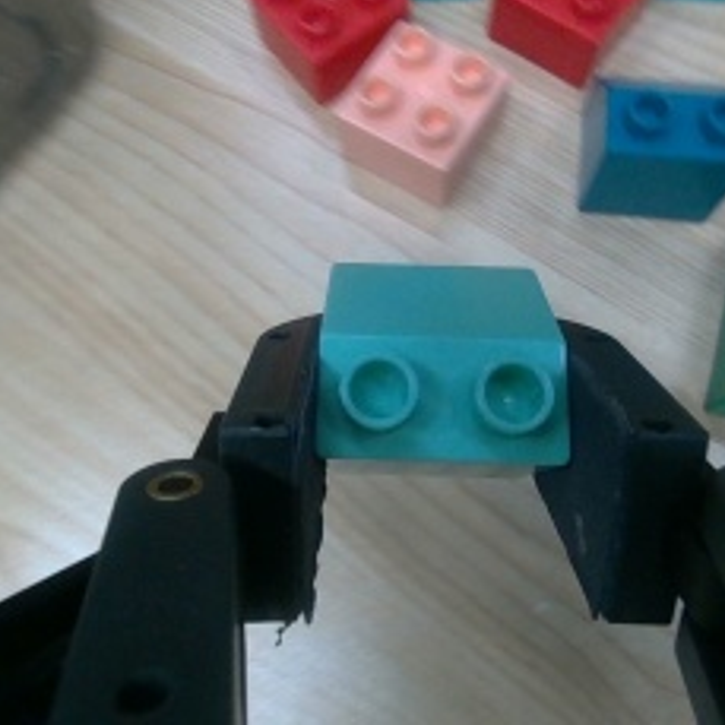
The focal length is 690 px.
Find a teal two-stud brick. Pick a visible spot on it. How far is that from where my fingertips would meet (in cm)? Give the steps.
Where the fingertips would meet: at (417, 384), depth ~ 11.2 cm
Teal two-stud brick: at (441, 340), depth ~ 9.3 cm
Forward = object depth - fingertip depth = 9.3 - 11.2 = -1.9 cm
Right of the fingertips ~ 0.2 cm
Down from the fingertips ~ -0.7 cm
Distance = sqrt(forward**2 + right**2 + down**2) = sqrt((-1.9)**2 + 0.2**2 + (-0.7)**2) = 2.0 cm
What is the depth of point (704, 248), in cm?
16.9
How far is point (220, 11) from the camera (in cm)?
20.2
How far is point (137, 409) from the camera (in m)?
0.168
